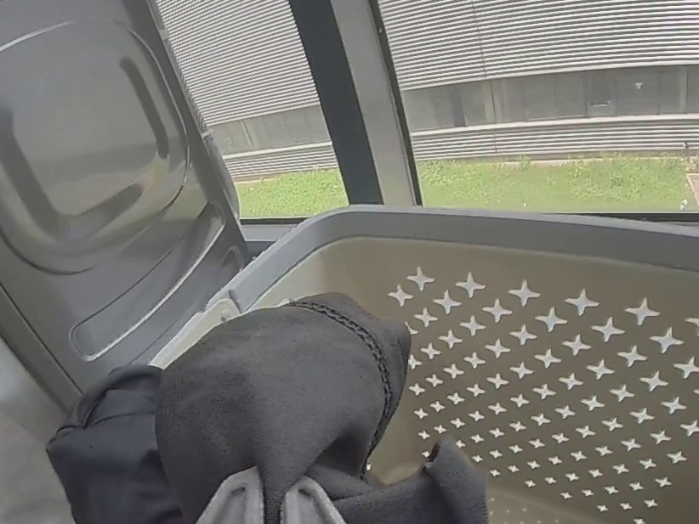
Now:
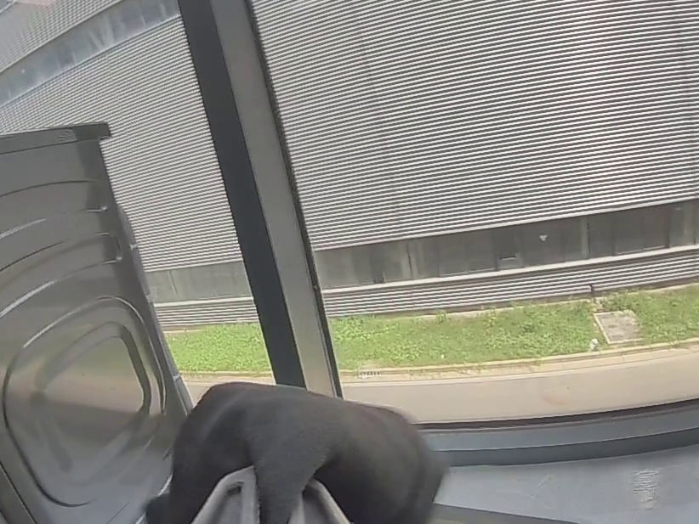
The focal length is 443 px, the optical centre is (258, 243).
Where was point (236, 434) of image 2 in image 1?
on the gripper
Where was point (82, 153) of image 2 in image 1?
out of view
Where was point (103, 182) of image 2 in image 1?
out of view
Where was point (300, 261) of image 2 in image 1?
out of view
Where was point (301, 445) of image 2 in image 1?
on the gripper
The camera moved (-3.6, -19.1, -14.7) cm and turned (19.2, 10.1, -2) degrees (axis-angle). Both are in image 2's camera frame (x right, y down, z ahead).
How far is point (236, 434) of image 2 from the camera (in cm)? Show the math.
Same point in image 1: it moves with the camera, so can't triangulate
Estimated depth ≈ 9.6 cm
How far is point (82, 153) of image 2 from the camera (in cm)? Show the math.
Same point in image 1: out of view, so can't triangulate
Estimated depth ≈ 63.5 cm
